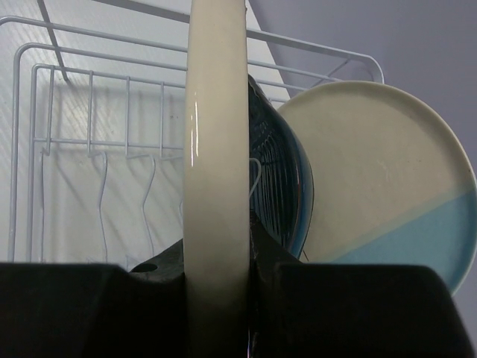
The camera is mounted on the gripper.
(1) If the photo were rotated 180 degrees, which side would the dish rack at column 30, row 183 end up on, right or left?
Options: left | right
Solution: right
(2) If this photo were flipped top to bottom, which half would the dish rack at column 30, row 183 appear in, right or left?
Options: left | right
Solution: left
